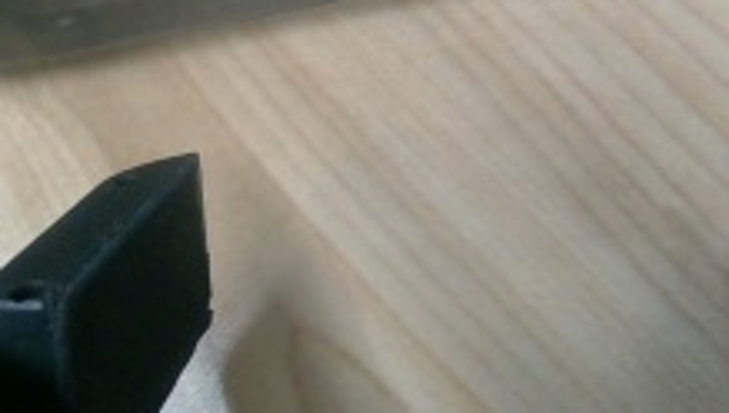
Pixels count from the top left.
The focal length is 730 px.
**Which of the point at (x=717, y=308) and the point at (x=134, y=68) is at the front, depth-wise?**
the point at (x=717, y=308)

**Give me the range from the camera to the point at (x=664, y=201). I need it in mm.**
108 mm

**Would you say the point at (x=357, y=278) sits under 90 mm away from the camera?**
no

